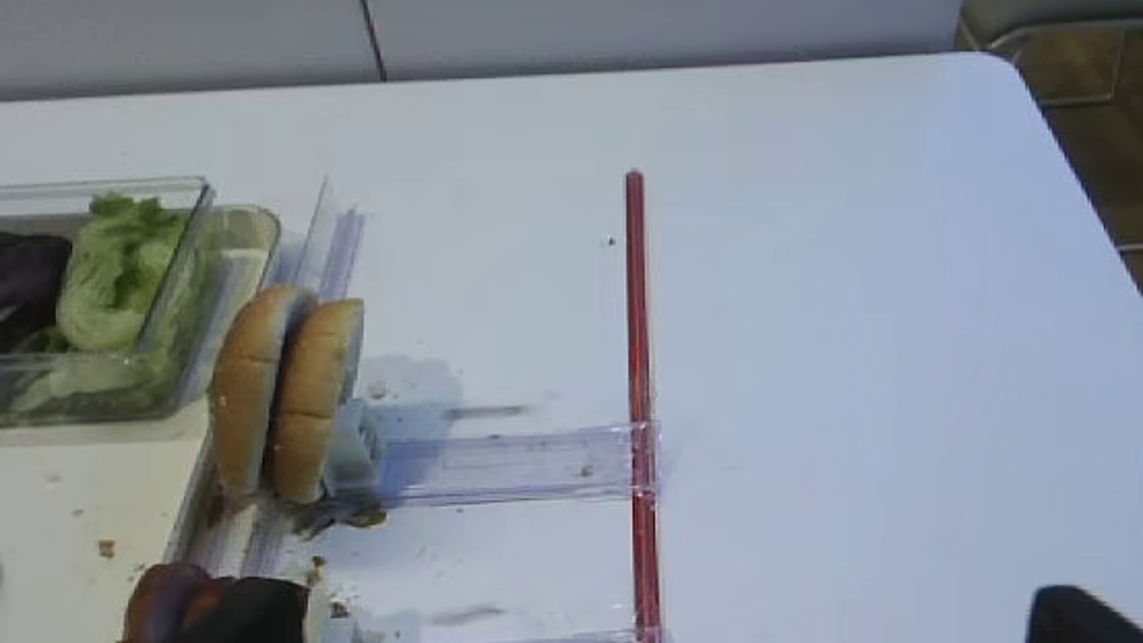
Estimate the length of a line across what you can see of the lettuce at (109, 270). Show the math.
True span ≈ 4.9 cm
Edges: (72, 254), (155, 291)
Span in the image = √((155 − 72)² + (291 − 254)²) = 91 px
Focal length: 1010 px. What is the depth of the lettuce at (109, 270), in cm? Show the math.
Depth = focal length × true span / span in the image = 1010 × 4.9 / 91 = 54.4 cm
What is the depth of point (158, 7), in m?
0.668
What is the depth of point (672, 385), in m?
0.506
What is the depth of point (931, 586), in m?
0.426
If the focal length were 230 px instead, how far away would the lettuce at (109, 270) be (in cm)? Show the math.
Depth = focal length × true span / span in the image = 230 × 4.9 / 91 = 12.4 cm
